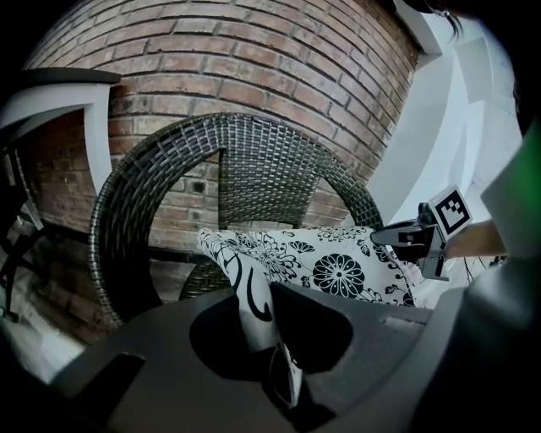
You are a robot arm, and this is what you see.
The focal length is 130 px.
The spot at pixel column 169, row 157 lies at roughly fifteen centimetres from the camera.
The distance from the camera to the spot at pixel column 361, row 215 is thirty-three centimetres.
From the look of it, the spot at pixel column 297, row 101 is twenty-eight centimetres from the camera.
Between the spot at pixel column 229, row 128 and the spot at pixel column 166, row 284, the more distant from the lens is the spot at pixel column 166, row 284.
Relative to the camera, the spot at pixel column 354, row 183 sits at a depth of thirty-three centimetres.
distance from the spot at pixel column 166, row 284 to the spot at pixel column 229, row 128 is roughly seventy centimetres
The camera is separated from the spot at pixel column 274, row 194 by thirty-four centimetres.
